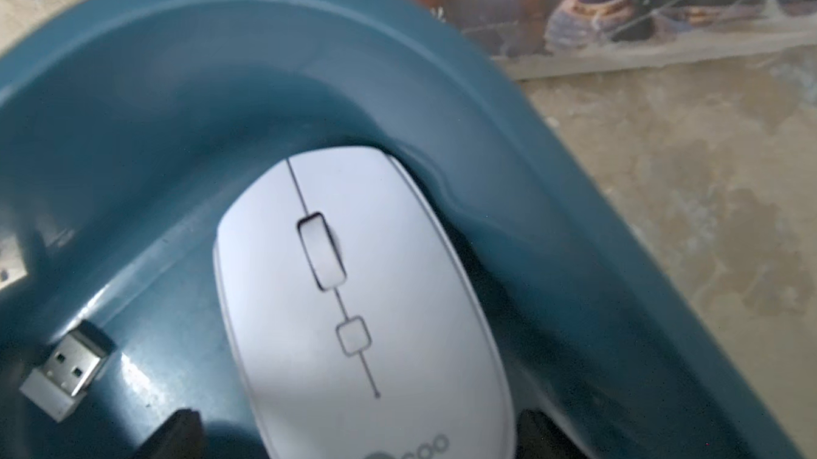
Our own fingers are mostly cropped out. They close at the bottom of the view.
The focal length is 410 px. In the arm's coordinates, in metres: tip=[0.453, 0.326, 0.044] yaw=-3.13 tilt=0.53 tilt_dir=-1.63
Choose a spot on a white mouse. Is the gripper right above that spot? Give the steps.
White mouse: pixel (363, 349)
Where the gripper would land: (361, 438)
Offset right in the picture ≈ 0.000 m
Offset up in the picture ≈ 0.021 m
Picture right, in the arm's axes = (cos(yaw), sin(yaw)) = (cos(-3.13), sin(-3.13)) = (-1.000, -0.012)
Picture up, in the arm's axes = (-sin(yaw), cos(yaw)) = (0.012, -1.000)
Move = offset right × picture right + offset up × picture up = 0.000 × (-1.000, -0.012) + 0.021 × (0.012, -1.000) = (0.000, -0.021) m
Goal = tip + move = (0.453, 0.326) + (0.000, -0.021) = (0.453, 0.305) m
Length of the move = √(0.000² + (-0.021)²) = 0.021 m
Lined up (within 0.02 m)? 0.021 ≥ 0.02, so no
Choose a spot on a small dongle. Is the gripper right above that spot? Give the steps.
Small dongle: pixel (70, 371)
Where the gripper would land: (361, 438)
Offset right in the picture ≈ -0.081 m
Offset up in the picture ≈ 0.008 m
Picture right, in the arm's axes = (cos(yaw), sin(yaw)) = (cos(-3.13), sin(-3.13)) = (-1.000, -0.012)
Picture up, in the arm's axes = (-sin(yaw), cos(yaw)) = (0.012, -1.000)
Move = offset right × picture right + offset up × picture up = -0.081 × (-1.000, -0.012) + 0.008 × (0.012, -1.000) = (0.081, -0.007) m
Goal = tip + move = (0.453, 0.326) + (0.081, -0.007) = (0.534, 0.319) m
Length of the move = √(0.081² + (-0.007)²) = 0.081 m
Lined up (within 0.02 m)? 0.081 ≥ 0.02, so no
